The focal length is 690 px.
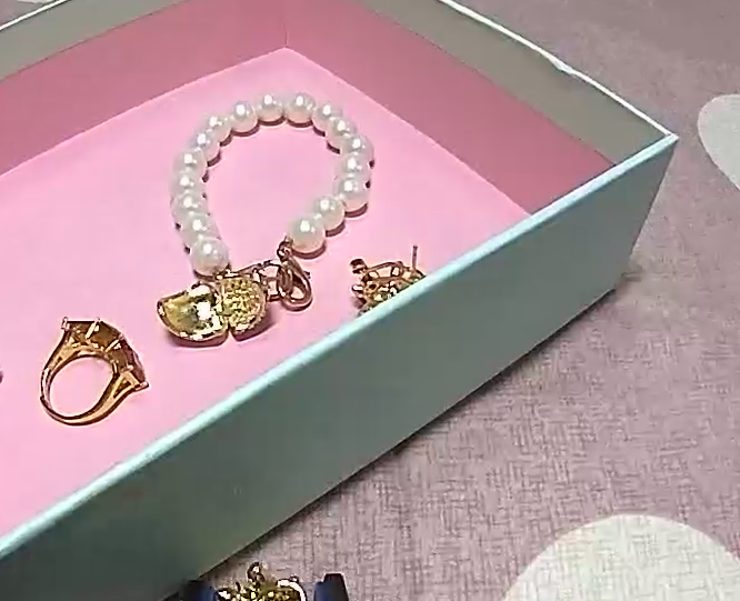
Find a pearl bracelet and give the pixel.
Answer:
(268, 176)

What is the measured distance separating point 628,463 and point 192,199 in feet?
0.412

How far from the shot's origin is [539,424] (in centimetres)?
14.4

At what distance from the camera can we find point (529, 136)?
16.8 centimetres

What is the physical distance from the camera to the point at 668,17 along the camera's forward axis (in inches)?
10.85

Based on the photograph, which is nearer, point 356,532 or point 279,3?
point 356,532

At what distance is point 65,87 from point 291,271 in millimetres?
97

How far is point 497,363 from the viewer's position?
14.2cm

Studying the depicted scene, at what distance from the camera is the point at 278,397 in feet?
0.301

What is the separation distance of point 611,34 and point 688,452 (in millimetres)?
188

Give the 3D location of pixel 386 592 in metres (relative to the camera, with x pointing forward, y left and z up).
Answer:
(0.119, -0.004, -0.054)

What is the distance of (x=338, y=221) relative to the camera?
6.92 inches

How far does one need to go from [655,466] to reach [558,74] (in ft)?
0.294

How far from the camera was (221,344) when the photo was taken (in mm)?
154

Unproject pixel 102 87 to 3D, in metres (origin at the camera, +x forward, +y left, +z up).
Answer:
(0.197, 0.081, 0.070)

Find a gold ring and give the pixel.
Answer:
[90, 376]

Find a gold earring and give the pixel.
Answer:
[385,281]

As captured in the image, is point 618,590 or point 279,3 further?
point 279,3

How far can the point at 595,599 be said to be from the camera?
0.390 ft

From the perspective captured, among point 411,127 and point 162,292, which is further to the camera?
point 411,127
